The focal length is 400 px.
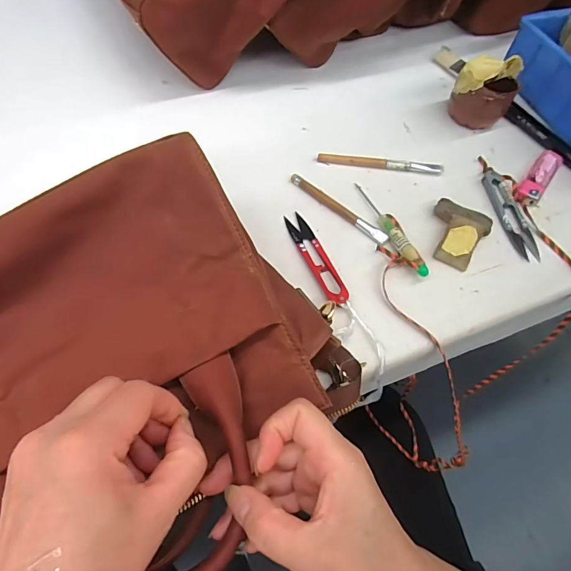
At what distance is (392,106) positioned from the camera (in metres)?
0.462

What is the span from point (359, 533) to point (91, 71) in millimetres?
515

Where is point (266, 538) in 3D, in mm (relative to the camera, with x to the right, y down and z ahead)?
(-10, 126, 200)

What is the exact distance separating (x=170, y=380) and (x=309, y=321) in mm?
99

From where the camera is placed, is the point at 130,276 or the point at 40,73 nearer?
the point at 130,276

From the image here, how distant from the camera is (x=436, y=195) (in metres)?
0.402

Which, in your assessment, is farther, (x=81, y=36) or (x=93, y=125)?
(x=81, y=36)

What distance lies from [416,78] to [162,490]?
507mm

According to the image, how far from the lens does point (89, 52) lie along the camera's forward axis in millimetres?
466

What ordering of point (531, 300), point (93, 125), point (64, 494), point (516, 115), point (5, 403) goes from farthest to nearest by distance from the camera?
point (516, 115) → point (93, 125) → point (531, 300) → point (5, 403) → point (64, 494)

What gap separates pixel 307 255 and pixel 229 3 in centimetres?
24.8

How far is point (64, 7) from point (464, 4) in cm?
51.3

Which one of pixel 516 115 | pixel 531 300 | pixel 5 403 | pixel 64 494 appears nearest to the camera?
pixel 64 494

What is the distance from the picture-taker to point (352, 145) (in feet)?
1.412

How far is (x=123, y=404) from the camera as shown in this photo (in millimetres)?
189

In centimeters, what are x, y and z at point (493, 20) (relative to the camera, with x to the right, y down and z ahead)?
(27.1, -34.5, 52.7)

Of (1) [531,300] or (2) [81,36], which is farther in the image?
(2) [81,36]

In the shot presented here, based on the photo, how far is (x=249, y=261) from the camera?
27.0 centimetres

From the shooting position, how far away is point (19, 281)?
9.21 inches

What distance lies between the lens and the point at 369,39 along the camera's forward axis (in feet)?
1.718

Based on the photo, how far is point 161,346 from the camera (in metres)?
0.252

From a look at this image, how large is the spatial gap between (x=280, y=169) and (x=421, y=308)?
19.0 centimetres

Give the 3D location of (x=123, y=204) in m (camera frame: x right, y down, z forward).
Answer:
(-0.102, -0.051, 0.247)
